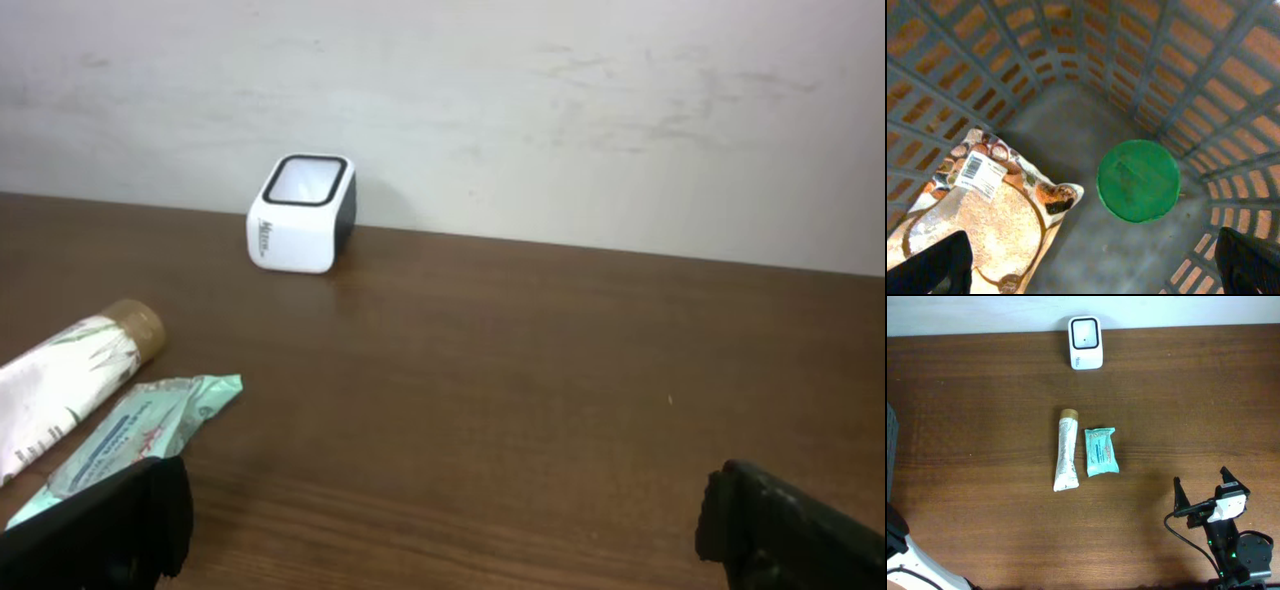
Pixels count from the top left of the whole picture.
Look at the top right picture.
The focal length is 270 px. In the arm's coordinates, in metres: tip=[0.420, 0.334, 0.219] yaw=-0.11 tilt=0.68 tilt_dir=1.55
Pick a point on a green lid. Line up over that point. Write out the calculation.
Green lid: at (1138, 180)
Spot straight below the gripper: (1107, 220)
Gap right in the picture ≈ 0.026 m
Gap up in the picture ≈ 0.034 m
Picture right, in the arm's axes = (cos(yaw), sin(yaw)) = (cos(-0.11), sin(-0.11)) = (0.994, -0.110)
Picture up, in the arm's axes = (-sin(yaw), cos(yaw)) = (0.110, 0.994)
Move = gap right * picture right + gap up * picture up = 0.026 * (0.994, -0.110) + 0.034 * (0.110, 0.994) = (0.030, 0.031) m
Goal = tip + move = (0.420, 0.334) + (0.030, 0.031) = (0.450, 0.365) m
Length of the move = sqrt(0.030^2 + 0.031^2) = 0.043 m
Already lined up (within 0.02 m)? 0.043 >= 0.02, so no
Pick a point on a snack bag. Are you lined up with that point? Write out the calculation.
Snack bag: at (988, 222)
Spot straight below the gripper: (1107, 220)
Gap right in the picture ≈ -0.121 m
Gap up in the picture ≈ -0.002 m
Picture right, in the arm's axes = (cos(yaw), sin(yaw)) = (cos(-0.11), sin(-0.11)) = (0.994, -0.110)
Picture up, in the arm's axes = (-sin(yaw), cos(yaw)) = (0.110, 0.994)
Move = gap right * picture right + gap up * picture up = -0.121 * (0.994, -0.110) + (-0.002) * (0.110, 0.994) = (-0.120, 0.011) m
Goal = tip + move = (0.420, 0.334) + (-0.120, 0.011) = (0.300, 0.345) m
Length of the move = sqrt((-0.120)^2 + 0.011^2) = 0.121 m
Lined up (within 0.02 m)? 0.121 >= 0.02, so no
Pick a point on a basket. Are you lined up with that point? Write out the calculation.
Basket: at (1260, 123)
Spot straight below the gripper: (1107, 220)
Gap right in the picture ≈ 0.092 m
Gap up in the picture ≈ 0.060 m
Picture right, in the arm's axes = (cos(yaw), sin(yaw)) = (cos(-0.11), sin(-0.11)) = (0.994, -0.110)
Picture up, in the arm's axes = (-sin(yaw), cos(yaw)) = (0.110, 0.994)
Move = gap right * picture right + gap up * picture up = 0.092 * (0.994, -0.110) + 0.060 * (0.110, 0.994) = (0.098, 0.050) m
Goal = tip + move = (0.420, 0.334) + (0.098, 0.050) = (0.518, 0.384) m
Length of the move = sqrt(0.098^2 + 0.050^2) = 0.110 m
Lined up (within 0.02 m)? 0.110 >= 0.02, so no
